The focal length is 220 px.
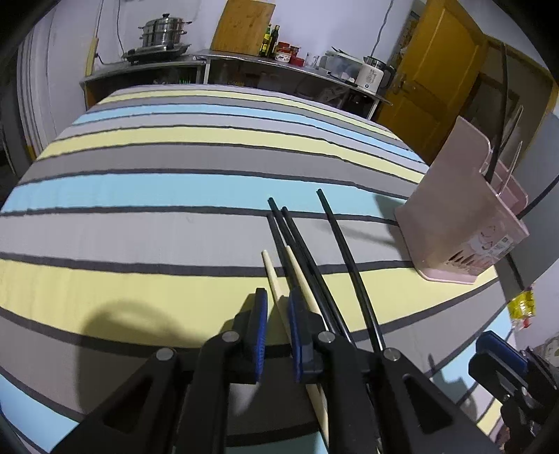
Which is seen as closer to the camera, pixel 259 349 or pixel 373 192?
pixel 259 349

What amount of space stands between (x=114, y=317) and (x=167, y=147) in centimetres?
17.8

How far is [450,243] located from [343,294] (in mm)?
110

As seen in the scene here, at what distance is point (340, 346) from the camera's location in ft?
0.236

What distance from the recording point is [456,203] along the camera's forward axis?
134 millimetres

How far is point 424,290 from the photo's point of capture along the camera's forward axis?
6.29 inches

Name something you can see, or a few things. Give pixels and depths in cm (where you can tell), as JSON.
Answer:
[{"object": "yellow door", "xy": [437, 70]}, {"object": "striped tablecloth", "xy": [140, 196], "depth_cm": 14.8}, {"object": "basket", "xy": [454, 224], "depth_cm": 13.6}, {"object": "counter", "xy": [244, 56]}]

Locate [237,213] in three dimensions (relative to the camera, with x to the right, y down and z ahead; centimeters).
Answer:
(-3.0, -1.9, 16.1)

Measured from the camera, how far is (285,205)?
0.590 feet

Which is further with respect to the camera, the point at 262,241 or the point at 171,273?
the point at 262,241

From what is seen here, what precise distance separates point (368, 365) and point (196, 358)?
0.063 m

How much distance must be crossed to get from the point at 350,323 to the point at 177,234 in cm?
13.0

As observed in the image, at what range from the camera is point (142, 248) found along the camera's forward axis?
12.4 cm

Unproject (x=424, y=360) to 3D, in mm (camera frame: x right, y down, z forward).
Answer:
(115, 94, 117)

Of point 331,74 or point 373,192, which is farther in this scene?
point 331,74

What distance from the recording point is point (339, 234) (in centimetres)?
17.1

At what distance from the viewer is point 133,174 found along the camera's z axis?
0.525 ft

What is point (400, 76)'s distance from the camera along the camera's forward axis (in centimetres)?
90.2
